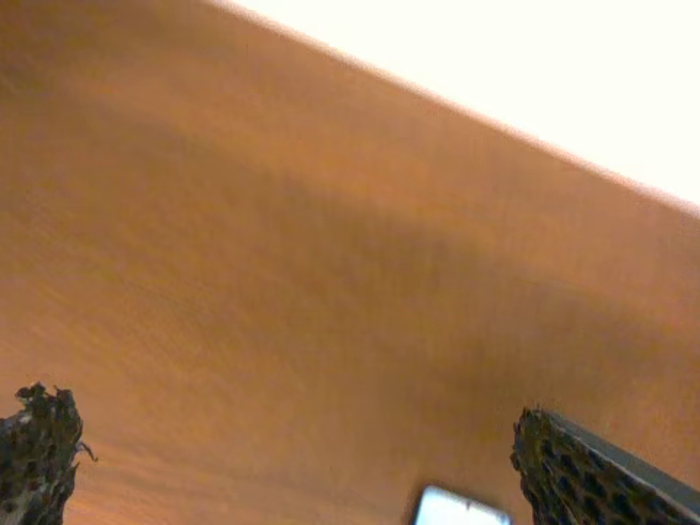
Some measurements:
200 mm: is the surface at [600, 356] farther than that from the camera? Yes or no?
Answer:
yes
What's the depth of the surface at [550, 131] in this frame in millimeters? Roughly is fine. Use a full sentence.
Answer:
The range from the camera to the surface at [550, 131] is 480 mm.
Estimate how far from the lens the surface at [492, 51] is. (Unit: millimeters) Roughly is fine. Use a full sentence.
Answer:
In camera coordinates, the surface at [492, 51] has a depth of 412 mm.
